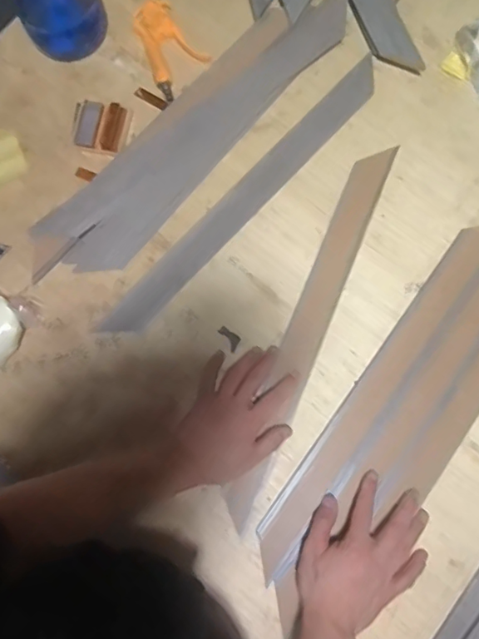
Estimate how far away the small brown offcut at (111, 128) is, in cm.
66.8
